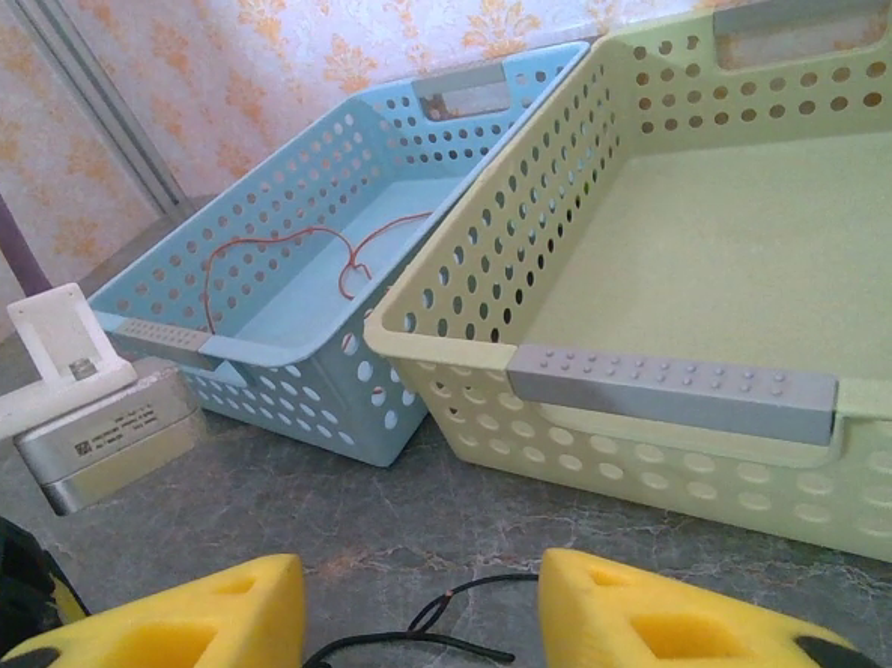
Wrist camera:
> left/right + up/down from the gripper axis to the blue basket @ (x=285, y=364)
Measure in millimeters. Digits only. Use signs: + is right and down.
-48, 24
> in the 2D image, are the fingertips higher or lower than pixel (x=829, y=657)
higher
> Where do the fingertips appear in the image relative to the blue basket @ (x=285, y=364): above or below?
below
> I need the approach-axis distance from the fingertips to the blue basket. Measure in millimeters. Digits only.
123
